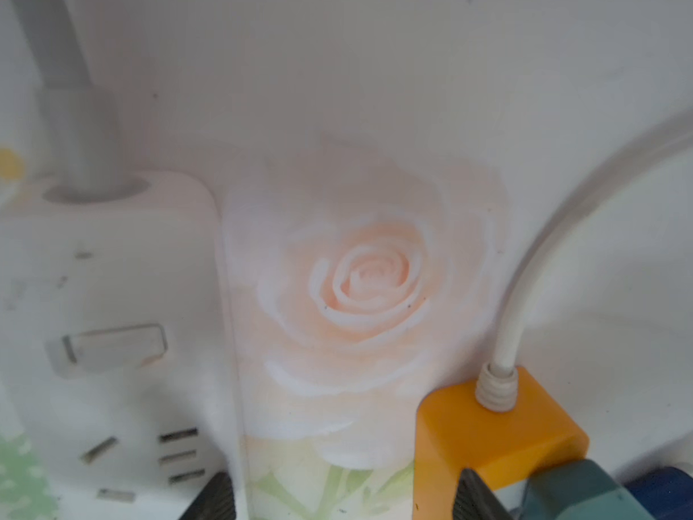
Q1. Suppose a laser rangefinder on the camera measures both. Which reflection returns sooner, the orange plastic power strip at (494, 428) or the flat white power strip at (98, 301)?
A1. the flat white power strip

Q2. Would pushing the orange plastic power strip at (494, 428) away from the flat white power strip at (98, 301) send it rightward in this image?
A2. yes

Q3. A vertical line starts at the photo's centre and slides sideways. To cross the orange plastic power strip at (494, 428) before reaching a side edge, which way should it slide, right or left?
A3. right

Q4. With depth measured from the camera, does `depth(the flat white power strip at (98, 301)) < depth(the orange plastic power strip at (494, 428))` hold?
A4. yes

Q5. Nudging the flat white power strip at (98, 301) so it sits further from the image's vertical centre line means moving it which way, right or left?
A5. left

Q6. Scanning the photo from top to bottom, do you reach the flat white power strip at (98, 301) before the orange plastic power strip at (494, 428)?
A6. yes

